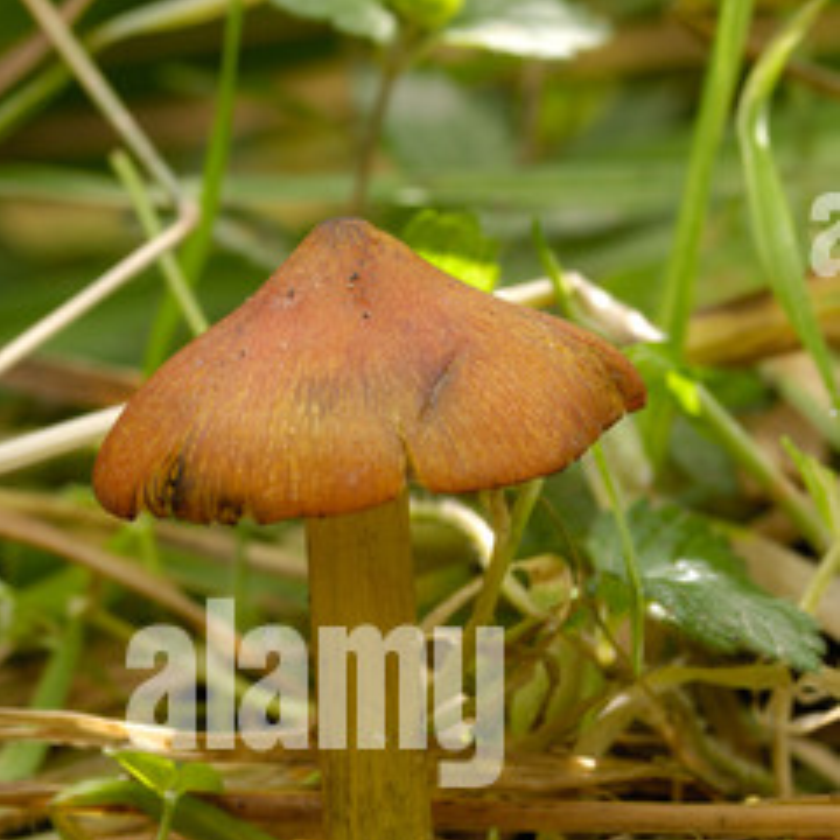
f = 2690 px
Need depth of the broad green leaf located at <705, 586> from the camera. 24.0 cm
Depth estimate for the mushroom, please. 19.4 cm
